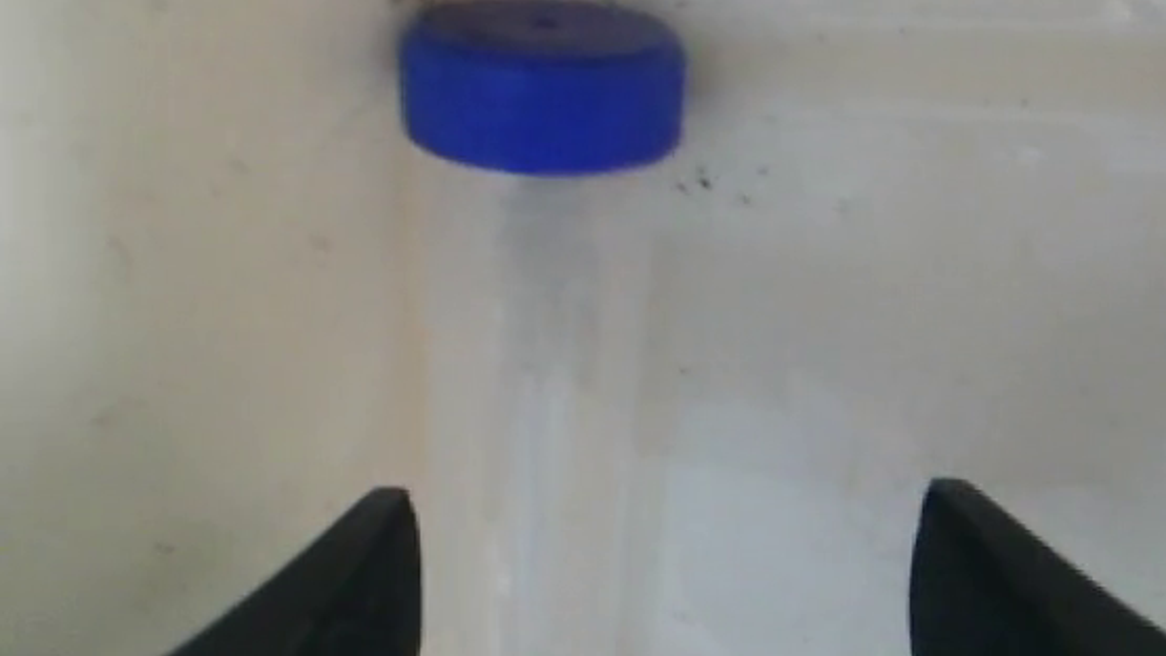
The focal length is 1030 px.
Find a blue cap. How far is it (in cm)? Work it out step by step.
Position in the image: (545, 83)
Edge pixels: (400, 77), (683, 95)
Apparent size = √((683 - 400)² + (95 - 77)²) = 284 px
Physical size ≈ 3.2 cm
Distance = focal length × physical size / apparent size = 1030 × 3.2 / 284 = 11.6 cm
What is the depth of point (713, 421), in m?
0.148
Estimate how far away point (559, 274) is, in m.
0.147
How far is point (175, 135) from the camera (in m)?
0.098
